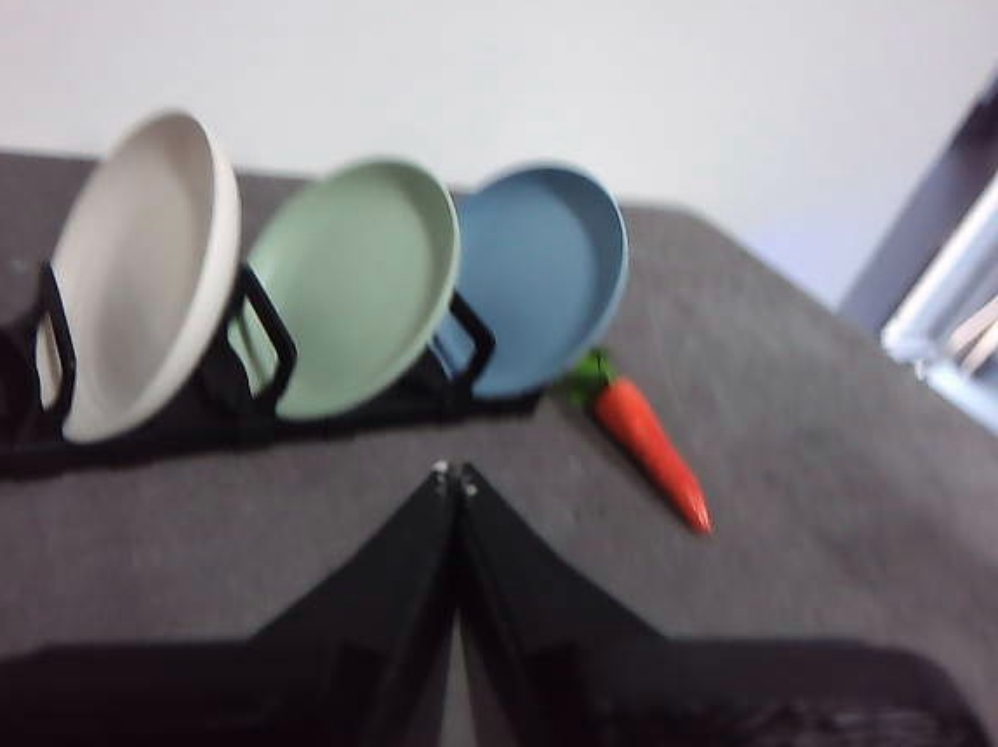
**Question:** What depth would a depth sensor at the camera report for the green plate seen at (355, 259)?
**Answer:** ~57 cm

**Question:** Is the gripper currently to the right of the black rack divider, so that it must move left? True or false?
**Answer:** true

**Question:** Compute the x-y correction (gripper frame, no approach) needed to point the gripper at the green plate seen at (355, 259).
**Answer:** left: 7 cm, down: 8 cm

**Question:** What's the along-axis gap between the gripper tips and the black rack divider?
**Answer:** ~28 cm

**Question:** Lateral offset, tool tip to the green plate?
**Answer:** left: 7 cm

